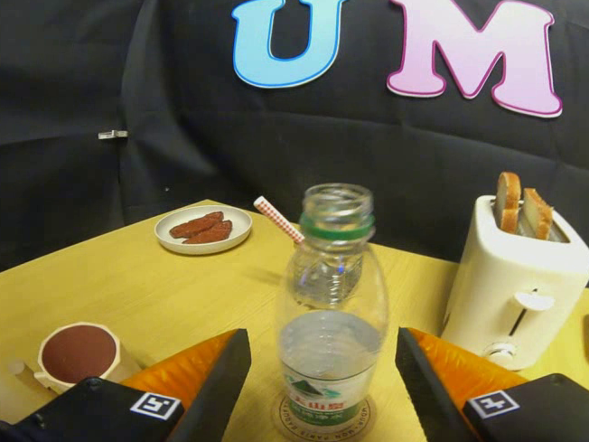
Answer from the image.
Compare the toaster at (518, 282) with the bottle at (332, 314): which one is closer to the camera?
The bottle is closest.
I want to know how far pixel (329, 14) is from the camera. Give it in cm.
Close to 49.0 cm.
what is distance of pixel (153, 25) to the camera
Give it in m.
Its depth is about 0.766 m.
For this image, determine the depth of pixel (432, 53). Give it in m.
0.418 m or so.
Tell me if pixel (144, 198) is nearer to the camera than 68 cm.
No.
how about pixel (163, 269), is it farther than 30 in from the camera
No.
